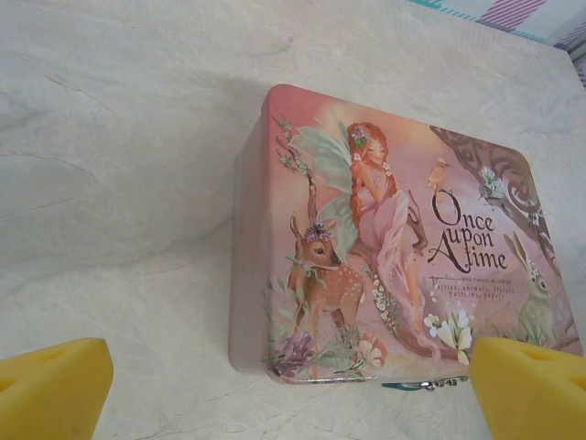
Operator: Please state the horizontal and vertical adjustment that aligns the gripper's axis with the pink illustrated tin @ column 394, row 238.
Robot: Shift 66 mm right and 36 mm down.
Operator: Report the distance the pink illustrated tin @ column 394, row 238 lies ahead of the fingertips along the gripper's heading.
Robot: It's 128 mm.
